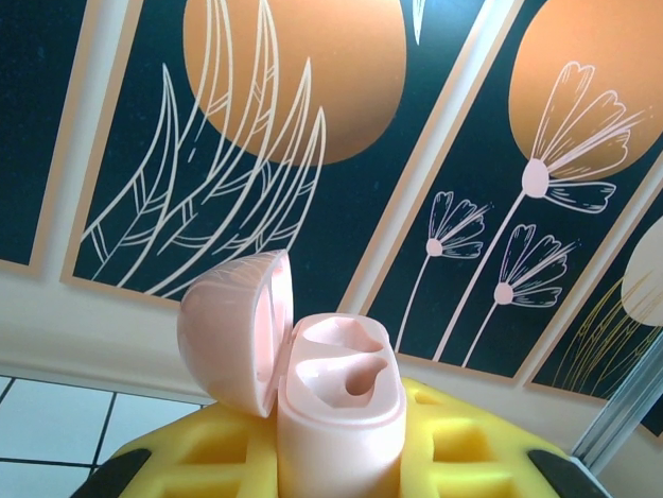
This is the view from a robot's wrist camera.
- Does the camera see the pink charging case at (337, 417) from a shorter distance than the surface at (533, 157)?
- yes
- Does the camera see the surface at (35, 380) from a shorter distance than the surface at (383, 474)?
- no
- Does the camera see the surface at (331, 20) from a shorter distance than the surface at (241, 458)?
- no
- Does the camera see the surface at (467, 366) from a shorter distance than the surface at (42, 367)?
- no
